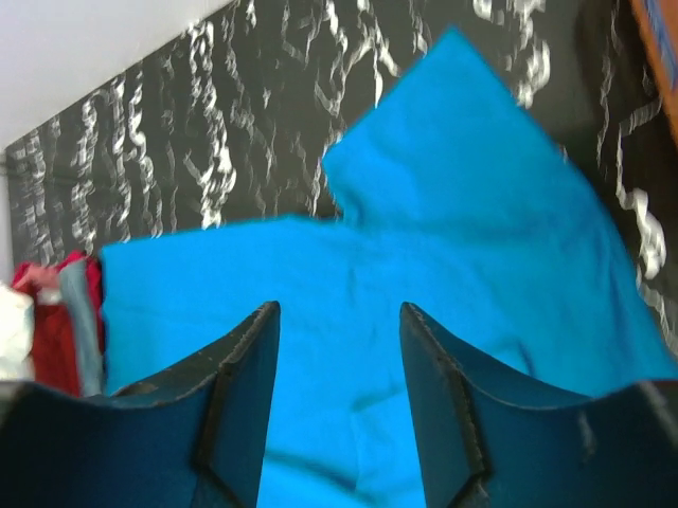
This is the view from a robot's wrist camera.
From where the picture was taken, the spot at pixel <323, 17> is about 41cm away.
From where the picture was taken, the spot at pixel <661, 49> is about 23cm away.
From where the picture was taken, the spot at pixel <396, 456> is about 35cm away.
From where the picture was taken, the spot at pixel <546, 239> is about 30cm away.
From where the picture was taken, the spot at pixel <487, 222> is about 32cm away.
